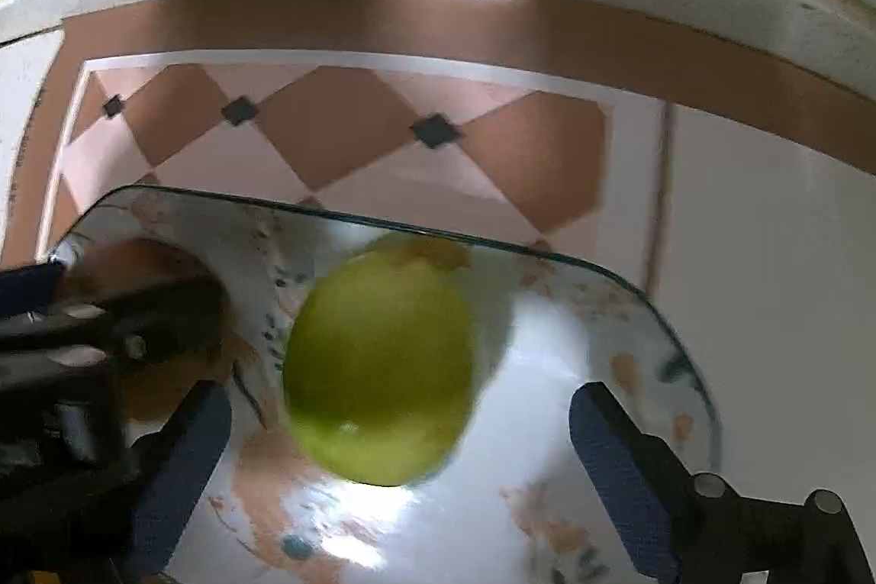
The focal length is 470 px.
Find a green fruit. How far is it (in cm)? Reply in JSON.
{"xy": [378, 365], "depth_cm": 11.0}
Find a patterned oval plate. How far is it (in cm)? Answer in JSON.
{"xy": [487, 572], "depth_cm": 14.0}
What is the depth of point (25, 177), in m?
0.216
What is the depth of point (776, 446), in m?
0.127
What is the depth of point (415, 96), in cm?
16.7
